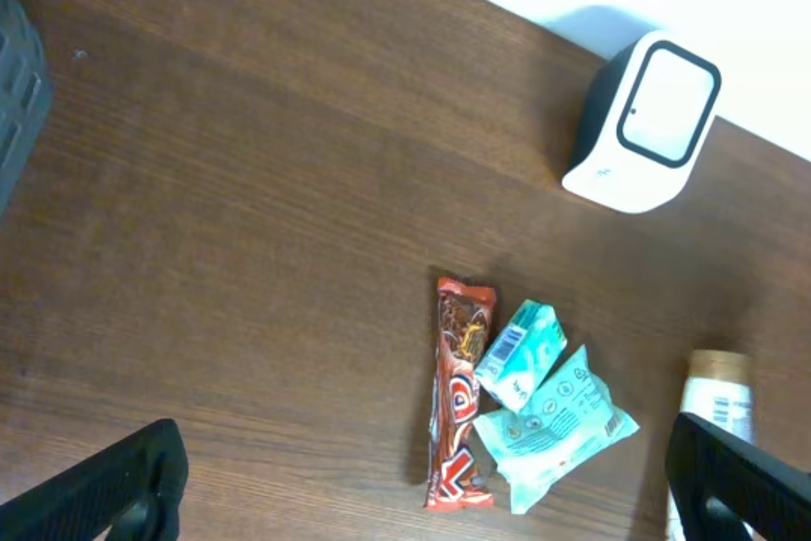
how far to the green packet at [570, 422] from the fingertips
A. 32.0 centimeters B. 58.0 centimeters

A

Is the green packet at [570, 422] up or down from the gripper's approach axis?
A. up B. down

B

